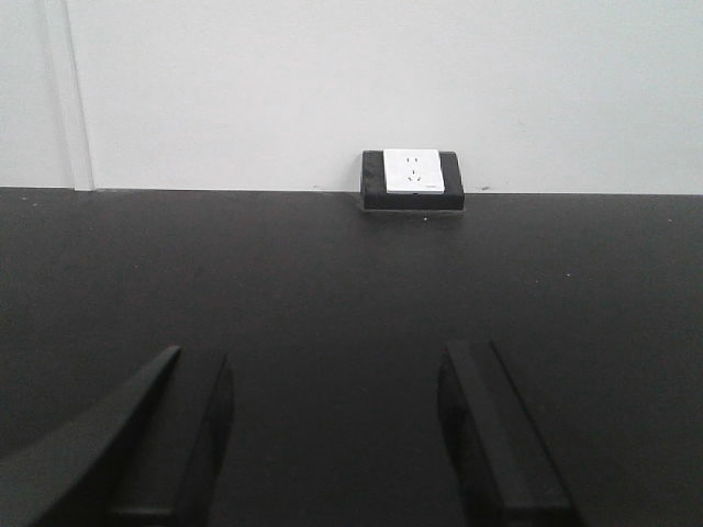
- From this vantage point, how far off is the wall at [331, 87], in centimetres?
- ~80.2 centimetres
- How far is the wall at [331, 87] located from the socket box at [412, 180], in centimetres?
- ~18.3 centimetres
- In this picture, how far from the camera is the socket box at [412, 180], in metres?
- ~0.792 metres
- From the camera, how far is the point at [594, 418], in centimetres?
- ~38.3 centimetres
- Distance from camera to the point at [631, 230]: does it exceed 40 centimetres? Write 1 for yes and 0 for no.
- 1
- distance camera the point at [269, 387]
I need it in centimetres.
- ~40.7 centimetres
